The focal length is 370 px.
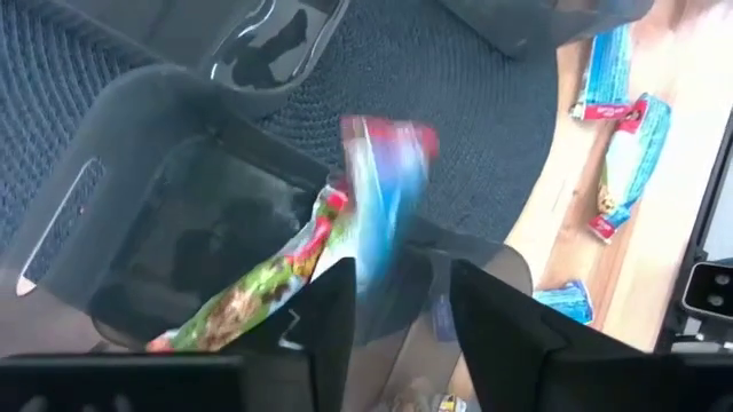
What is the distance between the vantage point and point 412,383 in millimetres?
226

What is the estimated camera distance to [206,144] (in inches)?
8.01

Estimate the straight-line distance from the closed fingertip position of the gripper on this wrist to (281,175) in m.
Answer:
0.13

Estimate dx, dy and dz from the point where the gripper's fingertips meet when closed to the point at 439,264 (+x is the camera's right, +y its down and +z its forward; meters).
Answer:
(0.036, 0.018, 0.140)

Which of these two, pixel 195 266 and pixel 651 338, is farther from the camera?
pixel 651 338

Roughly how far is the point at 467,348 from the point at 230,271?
0.16 m

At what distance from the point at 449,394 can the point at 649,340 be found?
20.0 cm

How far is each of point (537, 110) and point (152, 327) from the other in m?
0.29

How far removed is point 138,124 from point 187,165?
51 millimetres

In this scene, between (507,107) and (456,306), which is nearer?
(456,306)

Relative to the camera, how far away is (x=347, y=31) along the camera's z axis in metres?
0.23

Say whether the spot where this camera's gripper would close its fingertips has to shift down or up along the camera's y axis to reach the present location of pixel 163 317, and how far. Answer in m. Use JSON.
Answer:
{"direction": "down", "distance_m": 0.038}

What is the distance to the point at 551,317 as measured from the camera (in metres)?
0.07

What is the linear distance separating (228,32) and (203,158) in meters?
0.07

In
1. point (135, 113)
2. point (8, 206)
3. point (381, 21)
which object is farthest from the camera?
point (381, 21)

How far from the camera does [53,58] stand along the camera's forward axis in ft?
0.59

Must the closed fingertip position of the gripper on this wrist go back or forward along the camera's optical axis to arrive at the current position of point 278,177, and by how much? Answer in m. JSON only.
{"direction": "forward", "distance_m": 0.107}

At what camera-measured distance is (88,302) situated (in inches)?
7.33

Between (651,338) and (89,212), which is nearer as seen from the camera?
(89,212)

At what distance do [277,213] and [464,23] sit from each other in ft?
0.60

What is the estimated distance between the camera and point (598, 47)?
0.28 meters

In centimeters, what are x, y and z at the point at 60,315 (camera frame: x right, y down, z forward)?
(-15.4, 5.2, 18.2)

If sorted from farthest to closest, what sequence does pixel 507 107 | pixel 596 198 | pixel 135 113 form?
1. pixel 596 198
2. pixel 507 107
3. pixel 135 113

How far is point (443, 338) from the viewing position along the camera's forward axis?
0.23 meters

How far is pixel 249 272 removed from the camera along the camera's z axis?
0.19 m

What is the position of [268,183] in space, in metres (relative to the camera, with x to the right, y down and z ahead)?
(-0.059, -0.015, 0.215)

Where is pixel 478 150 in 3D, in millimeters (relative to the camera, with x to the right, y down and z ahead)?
(76, -42, 261)
